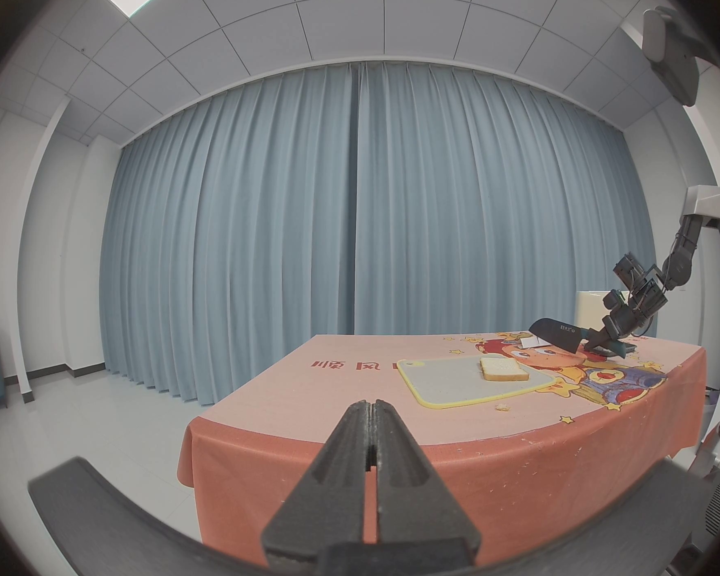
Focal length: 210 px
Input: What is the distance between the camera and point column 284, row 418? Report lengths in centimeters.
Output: From the viewpoint of this photo, point column 284, row 418 is 22.2 cm away.
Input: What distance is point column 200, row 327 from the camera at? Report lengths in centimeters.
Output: The distance from the camera to point column 200, row 327 is 134.1 cm.
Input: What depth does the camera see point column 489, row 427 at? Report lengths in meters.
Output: From the lens, point column 489, row 427 is about 0.185 m away.
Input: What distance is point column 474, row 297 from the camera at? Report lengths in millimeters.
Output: Point column 474, row 297 lies at roughly 1178 mm from the camera.
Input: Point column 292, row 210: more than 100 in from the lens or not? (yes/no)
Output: no
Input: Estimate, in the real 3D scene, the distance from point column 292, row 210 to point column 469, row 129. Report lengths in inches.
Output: From point column 292, row 210 to point column 469, row 129 it is 54.0 in.
